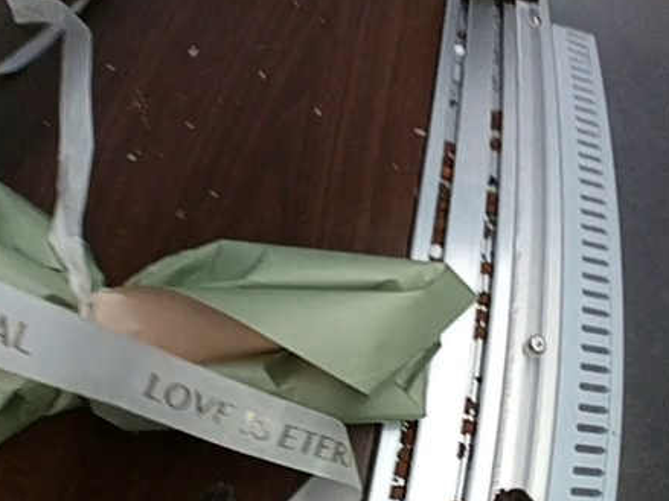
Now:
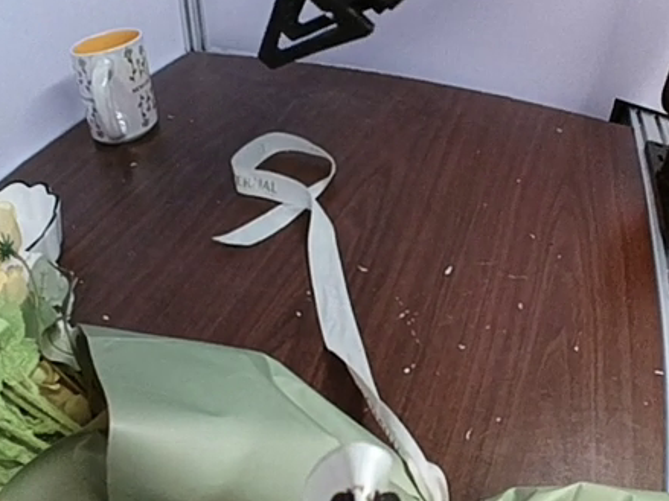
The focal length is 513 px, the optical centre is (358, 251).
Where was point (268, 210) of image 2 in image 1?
[35, 33]
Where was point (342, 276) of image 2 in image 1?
[89, 79]
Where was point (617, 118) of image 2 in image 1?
out of view
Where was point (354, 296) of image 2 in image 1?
[97, 95]
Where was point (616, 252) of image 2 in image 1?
[394, 9]
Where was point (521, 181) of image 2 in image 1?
out of view
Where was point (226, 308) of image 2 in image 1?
out of view
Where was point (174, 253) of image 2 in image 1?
out of view
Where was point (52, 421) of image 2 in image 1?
out of view
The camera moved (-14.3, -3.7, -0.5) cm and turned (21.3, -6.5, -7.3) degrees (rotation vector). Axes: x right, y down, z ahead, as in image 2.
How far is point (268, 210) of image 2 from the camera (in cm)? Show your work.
In image 1: (35, 33)
Lens distortion: too large to triangulate
Depth by eye ≈ 45.8 cm
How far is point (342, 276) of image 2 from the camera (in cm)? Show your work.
In image 1: (89, 79)
Lens distortion: too large to triangulate
Depth by eye ≈ 39.7 cm
